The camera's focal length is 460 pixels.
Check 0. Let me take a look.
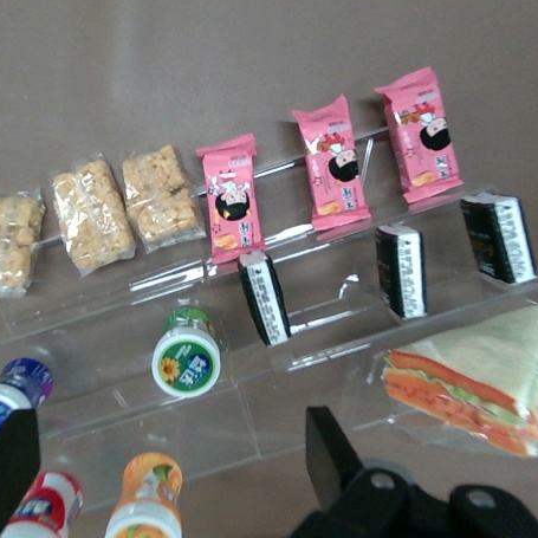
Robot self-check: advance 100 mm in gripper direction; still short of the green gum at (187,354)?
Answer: Yes.
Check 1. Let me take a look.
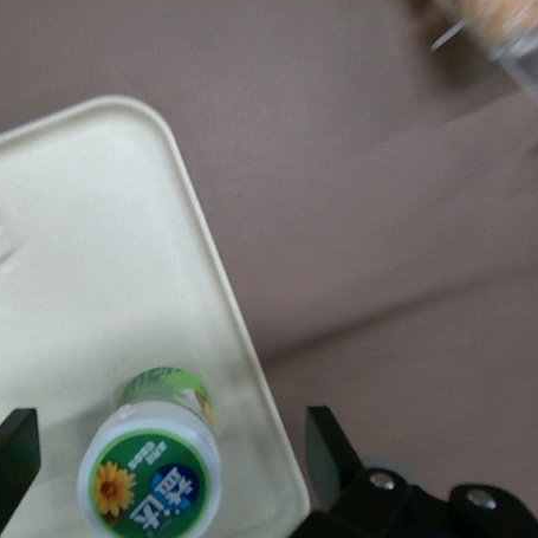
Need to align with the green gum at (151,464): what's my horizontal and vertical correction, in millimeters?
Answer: Left by 10 mm; down by 26 mm.
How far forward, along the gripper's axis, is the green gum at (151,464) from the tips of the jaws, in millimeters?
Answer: Approx. 10 mm.
